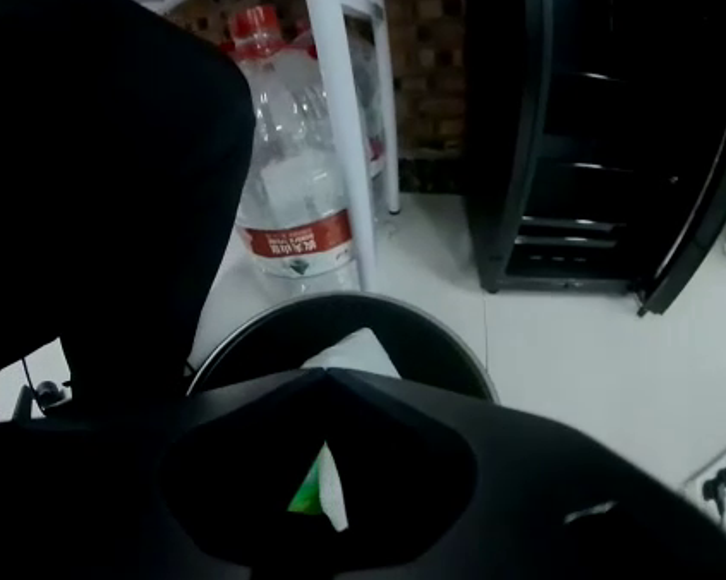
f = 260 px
the point at (232, 325) distance from lens:
0.50 m.
relative depth the point at (524, 371) wrt the point at (349, 187):
0.06 m.
viewer distance to the point at (474, 273):
0.51 m.
depth to the point at (507, 277):
0.43 m.
distance camera to the point at (292, 275):
0.37 m.
depth of the point at (332, 254):
0.36 m.
